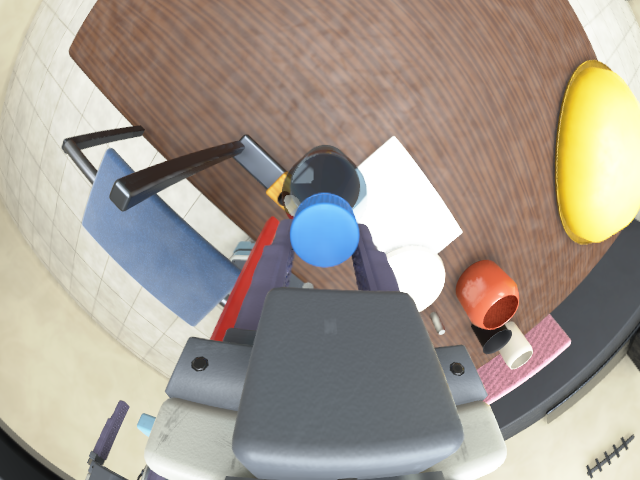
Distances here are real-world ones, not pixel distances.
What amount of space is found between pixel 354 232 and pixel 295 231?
0.028 m

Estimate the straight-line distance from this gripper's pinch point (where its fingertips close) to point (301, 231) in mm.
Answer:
51

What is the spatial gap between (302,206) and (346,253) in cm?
3.2

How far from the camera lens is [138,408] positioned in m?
1.587

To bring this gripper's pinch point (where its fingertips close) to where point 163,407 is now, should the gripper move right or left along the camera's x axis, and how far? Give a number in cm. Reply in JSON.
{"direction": "left", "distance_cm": 3.7}

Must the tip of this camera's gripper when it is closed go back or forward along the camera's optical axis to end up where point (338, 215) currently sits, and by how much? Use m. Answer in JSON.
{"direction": "back", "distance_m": 0.053}

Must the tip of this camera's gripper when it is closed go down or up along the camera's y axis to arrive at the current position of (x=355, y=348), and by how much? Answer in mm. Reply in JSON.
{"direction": "down", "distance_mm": 22}

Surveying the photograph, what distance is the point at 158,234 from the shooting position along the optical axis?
234 millimetres

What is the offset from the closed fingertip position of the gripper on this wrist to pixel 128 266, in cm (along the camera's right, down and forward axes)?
(-24.6, 3.9, 8.6)

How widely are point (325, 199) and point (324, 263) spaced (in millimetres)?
32

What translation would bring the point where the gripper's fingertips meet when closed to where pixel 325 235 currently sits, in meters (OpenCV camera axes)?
(0.000, 0.003, -0.049)

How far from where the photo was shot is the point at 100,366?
1545mm

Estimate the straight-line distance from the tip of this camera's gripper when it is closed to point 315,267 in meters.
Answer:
0.371

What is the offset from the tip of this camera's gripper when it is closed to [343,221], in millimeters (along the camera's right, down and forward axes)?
(9, -3, -52)

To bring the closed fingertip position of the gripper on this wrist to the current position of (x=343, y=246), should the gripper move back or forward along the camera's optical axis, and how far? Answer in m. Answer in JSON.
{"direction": "back", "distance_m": 0.047}

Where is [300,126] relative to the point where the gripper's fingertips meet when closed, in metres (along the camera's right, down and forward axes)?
(-0.036, -0.193, 0.239)

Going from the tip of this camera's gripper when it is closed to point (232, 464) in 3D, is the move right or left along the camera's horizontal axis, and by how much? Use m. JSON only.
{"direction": "left", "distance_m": 0.019}

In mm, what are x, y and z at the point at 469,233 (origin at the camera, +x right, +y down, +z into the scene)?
(335, -15, 495)

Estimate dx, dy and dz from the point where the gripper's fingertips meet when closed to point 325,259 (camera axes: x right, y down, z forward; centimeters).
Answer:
(0.0, 1.5, -4.4)

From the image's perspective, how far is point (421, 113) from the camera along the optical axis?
0.390 m
